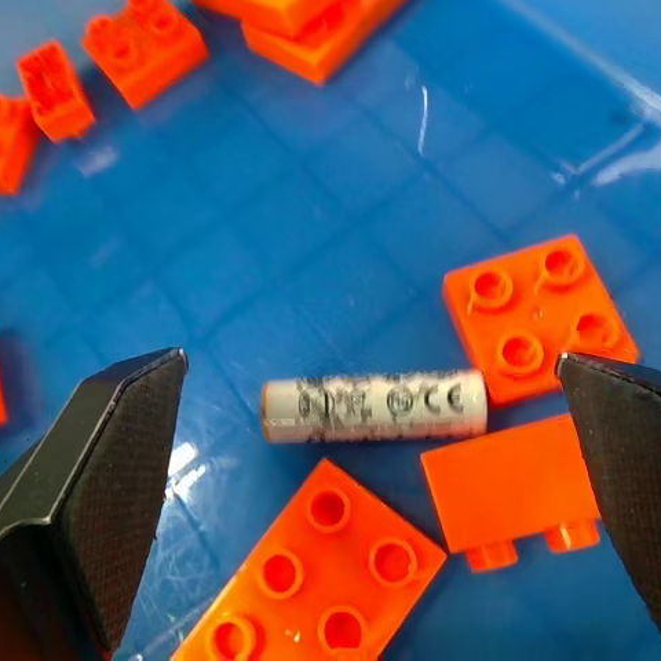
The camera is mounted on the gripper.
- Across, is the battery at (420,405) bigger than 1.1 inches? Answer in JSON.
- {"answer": false}
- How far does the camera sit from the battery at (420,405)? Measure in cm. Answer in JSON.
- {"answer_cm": 11.4}
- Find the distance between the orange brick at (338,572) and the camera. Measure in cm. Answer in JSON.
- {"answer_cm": 10.8}
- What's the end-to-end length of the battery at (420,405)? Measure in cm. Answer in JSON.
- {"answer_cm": 4.8}
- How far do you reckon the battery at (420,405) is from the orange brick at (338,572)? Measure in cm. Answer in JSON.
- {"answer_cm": 3.8}
